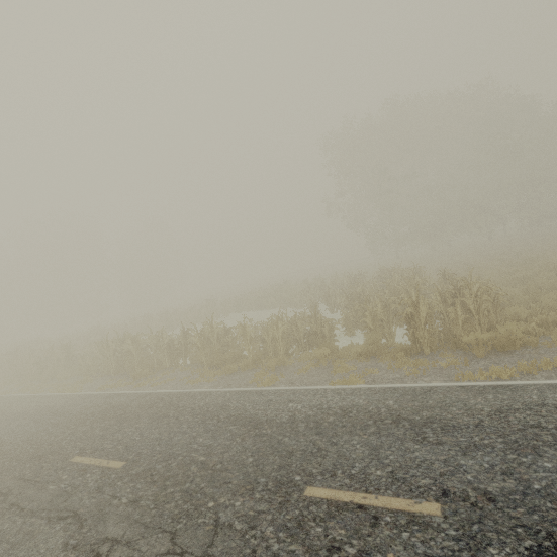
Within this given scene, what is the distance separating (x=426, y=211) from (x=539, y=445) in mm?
34042

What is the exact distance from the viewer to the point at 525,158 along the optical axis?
29.4 metres

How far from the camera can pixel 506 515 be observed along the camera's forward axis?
11.6ft

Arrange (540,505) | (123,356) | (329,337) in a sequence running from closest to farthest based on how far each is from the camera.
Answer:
(540,505) → (329,337) → (123,356)

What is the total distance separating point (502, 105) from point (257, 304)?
102 feet

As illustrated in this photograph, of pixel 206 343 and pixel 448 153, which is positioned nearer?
pixel 206 343

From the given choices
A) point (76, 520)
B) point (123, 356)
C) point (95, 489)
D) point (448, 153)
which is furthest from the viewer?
point (448, 153)

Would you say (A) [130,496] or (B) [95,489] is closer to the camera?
(A) [130,496]

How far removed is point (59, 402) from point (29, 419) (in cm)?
134

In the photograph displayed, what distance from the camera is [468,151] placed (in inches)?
1305

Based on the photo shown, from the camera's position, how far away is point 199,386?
36.4ft

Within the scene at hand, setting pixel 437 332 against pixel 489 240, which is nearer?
pixel 437 332

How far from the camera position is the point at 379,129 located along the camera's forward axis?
33588 millimetres

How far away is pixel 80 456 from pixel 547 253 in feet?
79.6

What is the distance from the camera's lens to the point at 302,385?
9094 mm

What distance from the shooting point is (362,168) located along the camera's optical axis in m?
34.0

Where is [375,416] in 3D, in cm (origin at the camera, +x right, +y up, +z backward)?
(187, -267, -619)

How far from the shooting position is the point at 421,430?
5420 mm

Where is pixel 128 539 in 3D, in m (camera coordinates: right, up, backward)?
(-2.09, -3.65, -4.56)

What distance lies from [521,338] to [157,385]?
39.2ft
